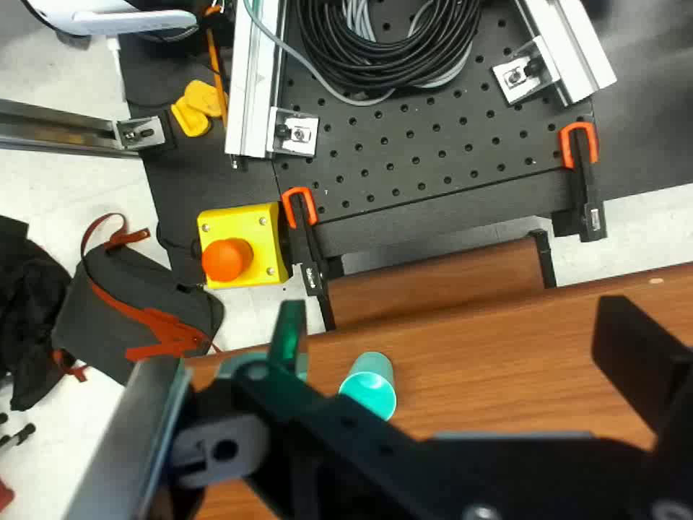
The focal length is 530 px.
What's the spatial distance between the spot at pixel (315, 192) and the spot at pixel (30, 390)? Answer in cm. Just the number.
122.5

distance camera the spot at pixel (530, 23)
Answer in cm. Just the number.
46.2

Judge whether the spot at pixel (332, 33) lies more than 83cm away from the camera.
Nope

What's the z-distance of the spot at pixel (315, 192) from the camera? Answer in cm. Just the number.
53.6

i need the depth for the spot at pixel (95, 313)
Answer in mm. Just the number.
1299

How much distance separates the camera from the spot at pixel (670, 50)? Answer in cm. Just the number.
45.8

